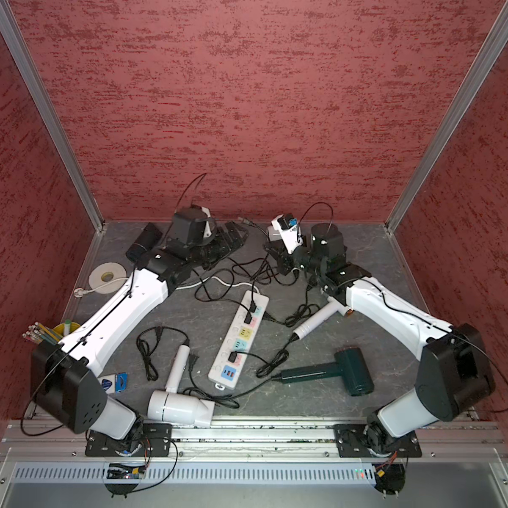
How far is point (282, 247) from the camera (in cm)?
75.0
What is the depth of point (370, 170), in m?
1.074
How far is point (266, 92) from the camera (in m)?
0.862
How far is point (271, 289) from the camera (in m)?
1.041
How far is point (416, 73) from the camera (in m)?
0.836
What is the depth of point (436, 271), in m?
1.009
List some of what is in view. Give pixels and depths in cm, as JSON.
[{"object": "black hair dryer", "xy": [139, 250], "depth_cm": 107.4}, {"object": "dark green hair dryer front", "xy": [349, 362], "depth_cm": 83.5}]
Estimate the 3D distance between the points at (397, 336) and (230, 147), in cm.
73.8
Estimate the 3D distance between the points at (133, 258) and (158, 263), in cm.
56.2
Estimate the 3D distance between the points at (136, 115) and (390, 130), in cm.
78.4
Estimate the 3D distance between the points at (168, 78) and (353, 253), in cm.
84.3
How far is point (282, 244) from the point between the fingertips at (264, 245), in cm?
9.9
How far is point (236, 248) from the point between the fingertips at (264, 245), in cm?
16.6
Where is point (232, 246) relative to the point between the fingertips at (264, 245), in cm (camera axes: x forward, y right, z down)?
-14.5, -8.7, 0.5
